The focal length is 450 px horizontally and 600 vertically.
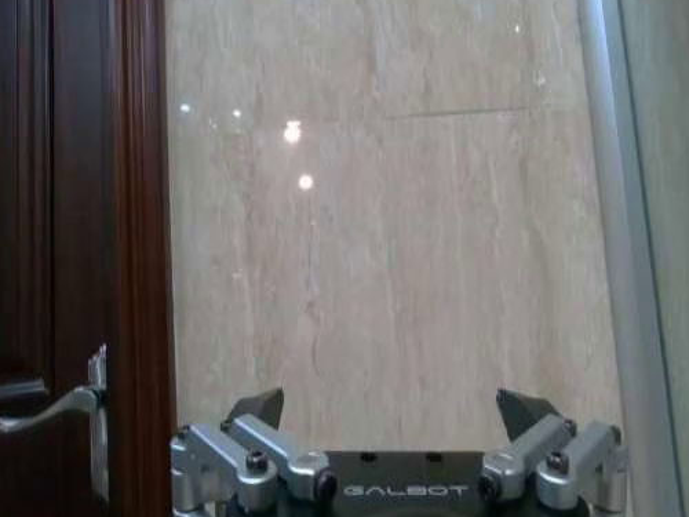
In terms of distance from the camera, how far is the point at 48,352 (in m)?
0.603

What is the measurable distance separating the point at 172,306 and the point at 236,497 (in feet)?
1.344

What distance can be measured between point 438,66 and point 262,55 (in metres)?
0.215

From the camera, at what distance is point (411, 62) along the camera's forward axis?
0.542 metres

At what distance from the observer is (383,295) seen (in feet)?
1.697

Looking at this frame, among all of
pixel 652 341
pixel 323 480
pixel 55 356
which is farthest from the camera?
pixel 55 356

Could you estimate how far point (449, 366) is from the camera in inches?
20.12

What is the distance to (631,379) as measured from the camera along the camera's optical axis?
1.631ft

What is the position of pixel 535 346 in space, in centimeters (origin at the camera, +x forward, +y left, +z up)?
(51.4, -22.5, -7.8)

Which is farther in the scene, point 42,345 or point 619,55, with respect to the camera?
point 42,345

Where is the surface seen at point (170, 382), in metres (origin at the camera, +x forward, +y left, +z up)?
(0.489, 0.186, -0.100)

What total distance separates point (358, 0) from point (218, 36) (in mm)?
174

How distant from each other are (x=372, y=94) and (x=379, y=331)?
8.40 inches

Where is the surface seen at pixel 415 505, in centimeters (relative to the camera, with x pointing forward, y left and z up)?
(12.1, -2.0, -5.1)

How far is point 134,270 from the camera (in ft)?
1.644

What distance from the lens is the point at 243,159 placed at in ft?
1.737

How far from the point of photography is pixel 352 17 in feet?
1.794

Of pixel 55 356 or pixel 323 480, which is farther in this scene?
pixel 55 356

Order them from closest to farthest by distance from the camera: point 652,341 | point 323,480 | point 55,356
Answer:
point 323,480 → point 652,341 → point 55,356

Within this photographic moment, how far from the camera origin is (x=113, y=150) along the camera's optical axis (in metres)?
0.521

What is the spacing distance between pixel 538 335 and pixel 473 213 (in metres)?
0.133

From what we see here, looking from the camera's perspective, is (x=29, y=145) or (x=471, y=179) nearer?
(x=471, y=179)

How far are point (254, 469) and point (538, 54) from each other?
1.795ft
